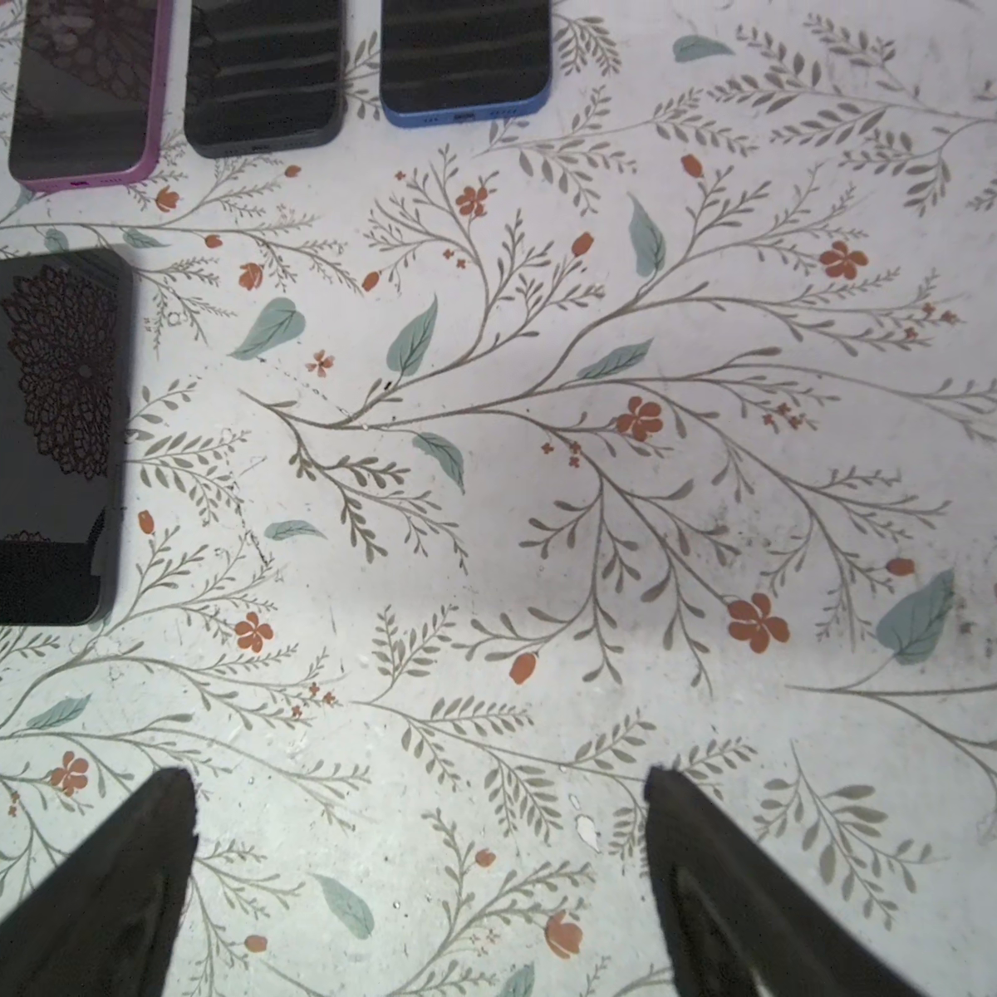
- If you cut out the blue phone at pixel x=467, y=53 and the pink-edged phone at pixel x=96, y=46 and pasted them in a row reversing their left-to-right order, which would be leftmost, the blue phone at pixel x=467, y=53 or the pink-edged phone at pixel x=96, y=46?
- the blue phone
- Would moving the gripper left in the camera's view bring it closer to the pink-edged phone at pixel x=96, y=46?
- yes
